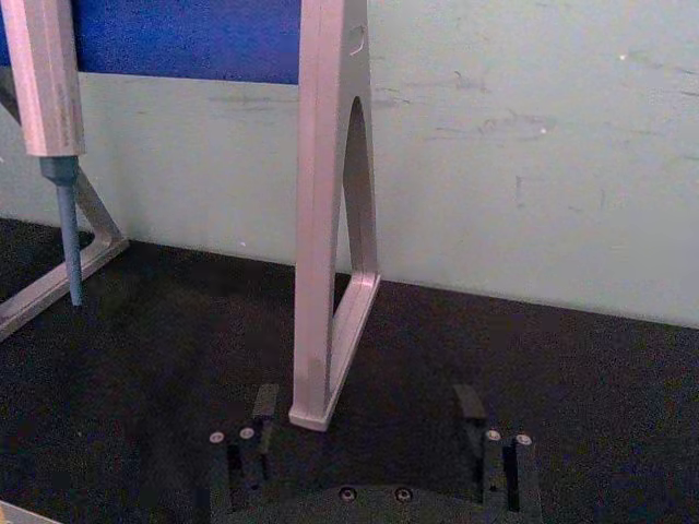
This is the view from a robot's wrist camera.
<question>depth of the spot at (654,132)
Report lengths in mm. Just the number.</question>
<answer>299</answer>
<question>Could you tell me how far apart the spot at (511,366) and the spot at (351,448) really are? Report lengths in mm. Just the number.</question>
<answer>139</answer>
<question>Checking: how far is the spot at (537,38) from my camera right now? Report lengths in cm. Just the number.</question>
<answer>29</answer>
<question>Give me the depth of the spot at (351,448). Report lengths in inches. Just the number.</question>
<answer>11</answer>
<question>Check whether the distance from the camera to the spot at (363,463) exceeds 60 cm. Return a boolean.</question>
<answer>false</answer>
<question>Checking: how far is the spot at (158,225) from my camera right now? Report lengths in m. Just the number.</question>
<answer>0.47</answer>
